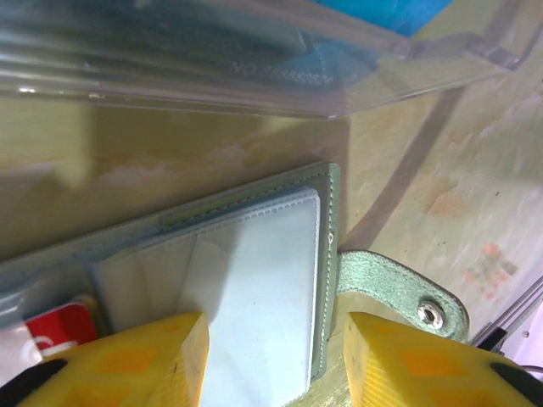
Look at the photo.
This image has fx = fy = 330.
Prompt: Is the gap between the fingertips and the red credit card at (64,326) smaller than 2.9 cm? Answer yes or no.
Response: No.

